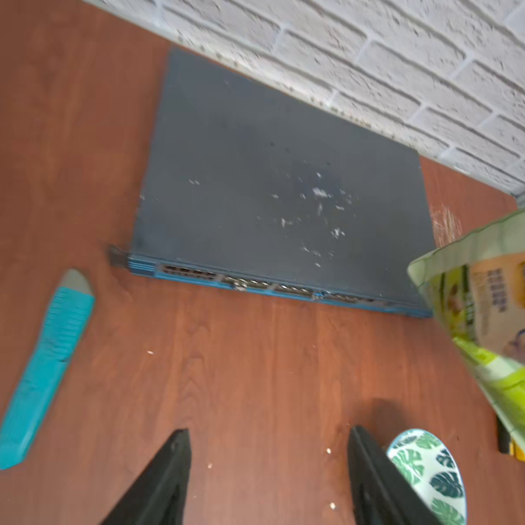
To drag the breakfast bowl at pixel [432, 473] away from the centre of the photo, which way should it be pulled, left or right?
=> right
Suppose the picture is shown in a mirror. Does the teal cutter then appear on the right?
=> yes
